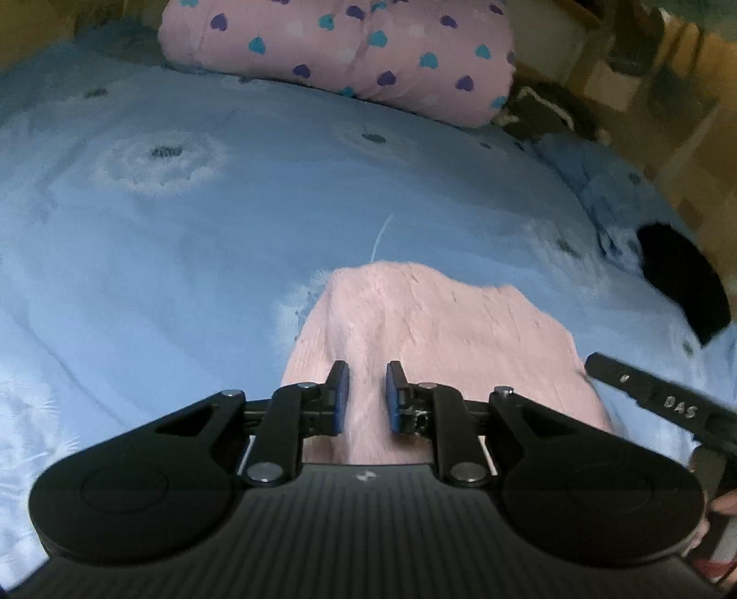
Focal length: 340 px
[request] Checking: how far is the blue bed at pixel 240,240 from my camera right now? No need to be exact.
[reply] Roughly 289mm
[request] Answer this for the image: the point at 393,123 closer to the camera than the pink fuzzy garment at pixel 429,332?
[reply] No
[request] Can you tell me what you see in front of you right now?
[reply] My gripper is over a fuzzy pink cloth item on a blue sheet with white flower-like patterns, with a heart-print pillow behind it and part of a hand by a black device at the right.
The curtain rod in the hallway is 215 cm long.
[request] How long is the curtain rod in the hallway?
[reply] The curtain rod in the hallway is 215 cm long.
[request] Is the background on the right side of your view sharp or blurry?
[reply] The background on the right is blurry.
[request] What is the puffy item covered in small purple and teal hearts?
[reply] It looks like a pink pillow or cushion.
